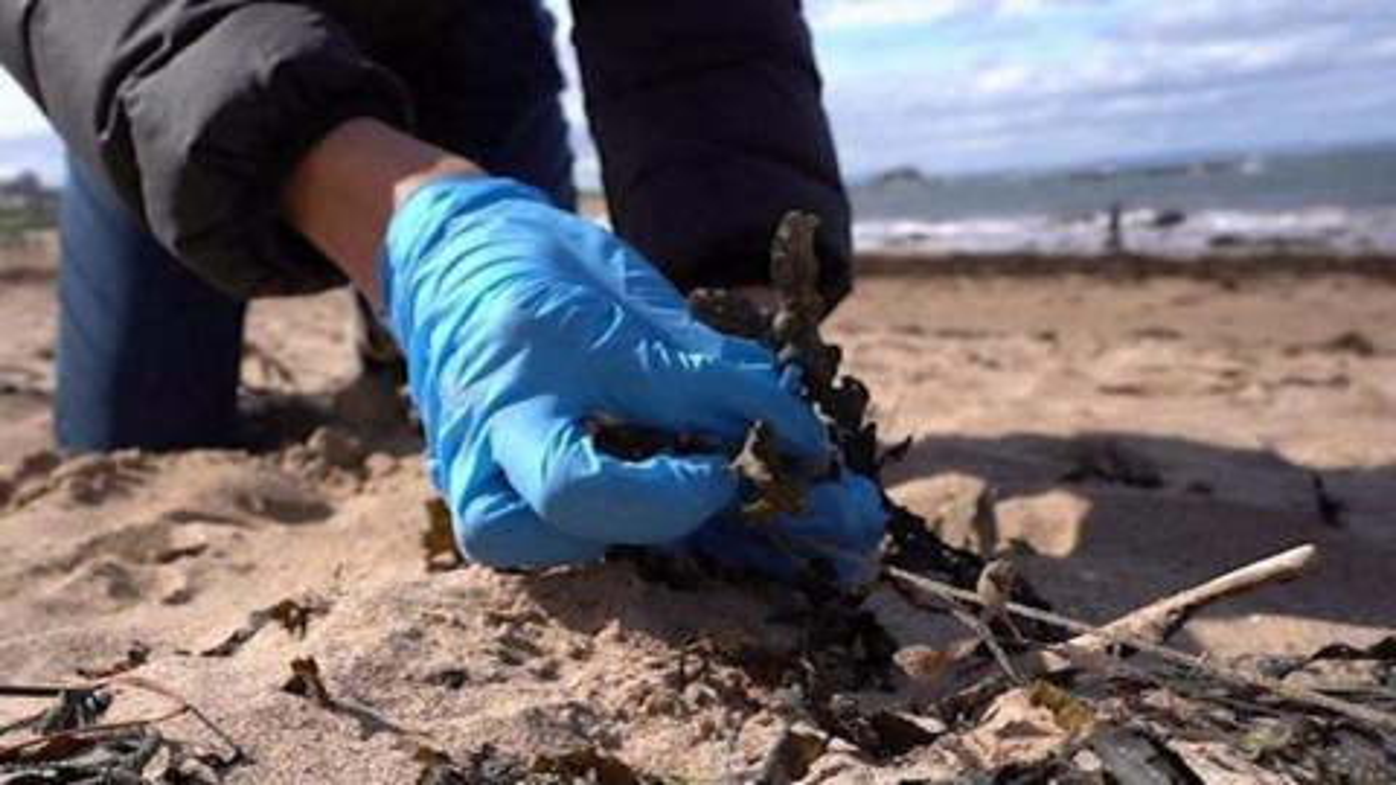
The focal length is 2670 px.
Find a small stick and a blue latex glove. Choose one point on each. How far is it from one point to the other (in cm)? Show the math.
Small stick: pixel (1202, 597), depth ≈ 82.5 cm
Blue latex glove: pixel (562, 364), depth ≈ 90.3 cm
Offset across the image ≈ 21.4 cm
Depth offset = 90.3 − 82.5 = 7.8 cm
Total distance = √(offset across the image² + depth offset²) = √(21.4² + 7.8²) = 22.8 cm
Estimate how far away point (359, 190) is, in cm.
97.7
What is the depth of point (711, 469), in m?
0.880
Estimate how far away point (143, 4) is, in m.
1.035
